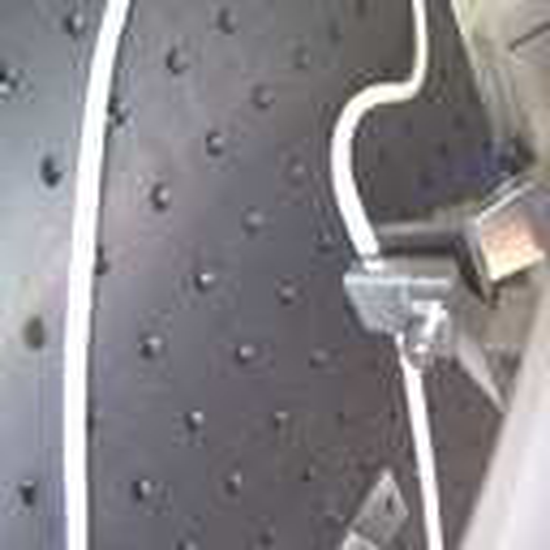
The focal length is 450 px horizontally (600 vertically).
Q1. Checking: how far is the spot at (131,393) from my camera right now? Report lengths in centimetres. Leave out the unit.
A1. 12.8

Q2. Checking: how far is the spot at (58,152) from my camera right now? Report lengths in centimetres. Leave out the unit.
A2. 11.6

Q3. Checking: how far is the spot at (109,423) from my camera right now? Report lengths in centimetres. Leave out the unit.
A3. 12.4

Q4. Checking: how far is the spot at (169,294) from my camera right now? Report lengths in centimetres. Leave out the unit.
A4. 13.6

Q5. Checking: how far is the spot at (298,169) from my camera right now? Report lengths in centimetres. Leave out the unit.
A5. 16.9

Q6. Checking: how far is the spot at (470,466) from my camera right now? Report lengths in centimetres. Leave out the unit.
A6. 24.5

